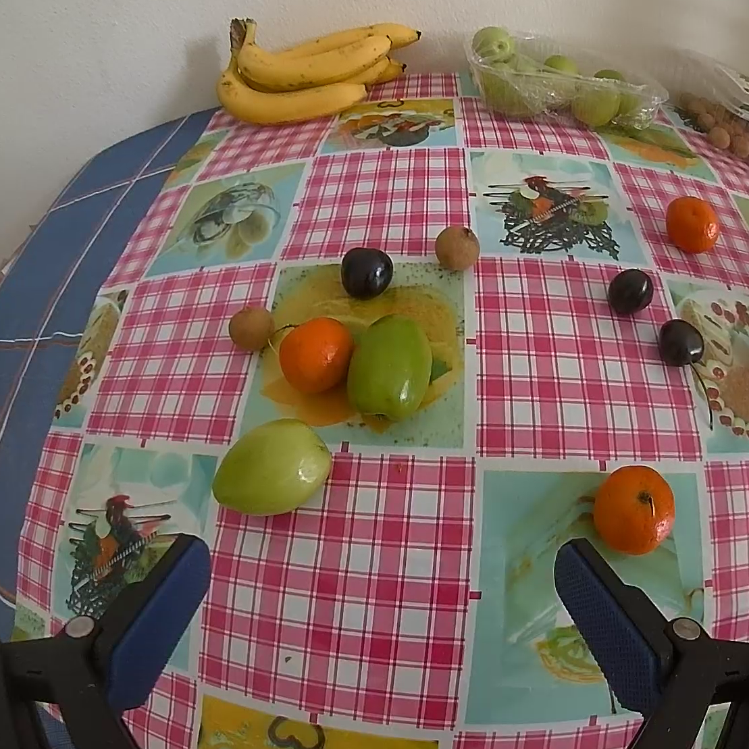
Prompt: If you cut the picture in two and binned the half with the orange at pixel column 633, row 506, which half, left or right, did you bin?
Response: right

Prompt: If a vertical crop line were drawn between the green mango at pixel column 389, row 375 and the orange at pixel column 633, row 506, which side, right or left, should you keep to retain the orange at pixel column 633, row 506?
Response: right

